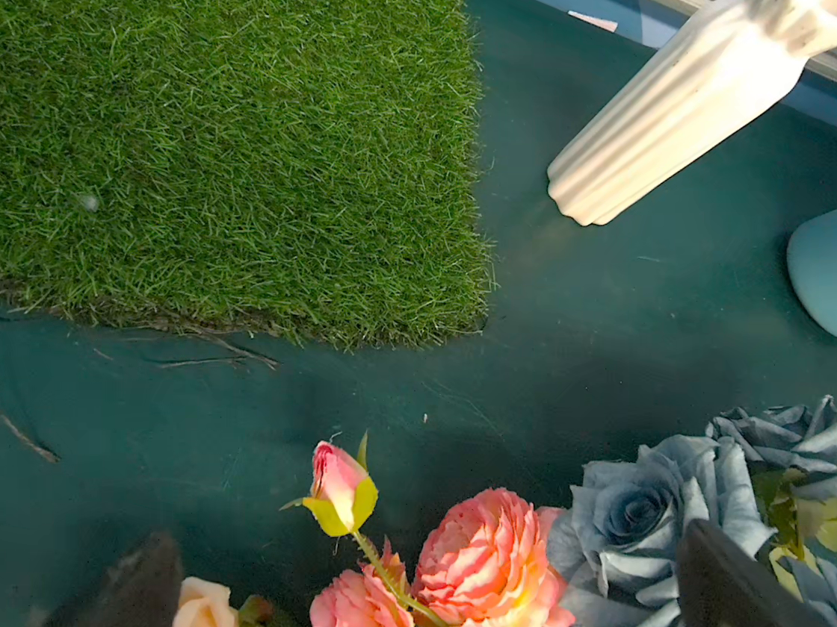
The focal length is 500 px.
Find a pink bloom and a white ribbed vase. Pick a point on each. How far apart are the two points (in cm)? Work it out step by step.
Pink bloom: pixel (489, 584), depth ≈ 20.3 cm
White ribbed vase: pixel (728, 67), depth ≈ 22.2 cm
Difference across the image ≈ 22.9 cm
Depth difference = 22.2 - 20.3 = 1.9 cm
Distance = sqrt(difference across the image^2 + depth difference^2) = sqrt(22.9^2 + 1.9^2) = 23.0 cm
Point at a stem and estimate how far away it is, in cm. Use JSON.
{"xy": [433, 624], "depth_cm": 20.8}
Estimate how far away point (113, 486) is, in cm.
21.9
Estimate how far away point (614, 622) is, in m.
0.195
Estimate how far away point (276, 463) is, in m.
0.241
